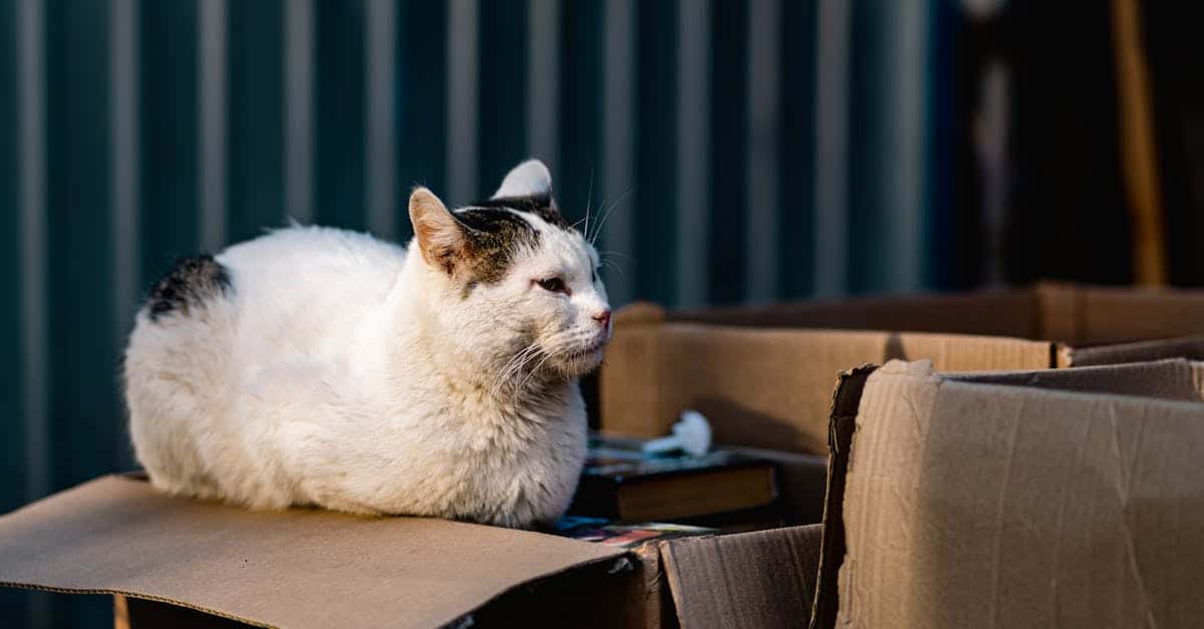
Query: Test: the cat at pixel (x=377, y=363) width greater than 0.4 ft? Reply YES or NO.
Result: YES
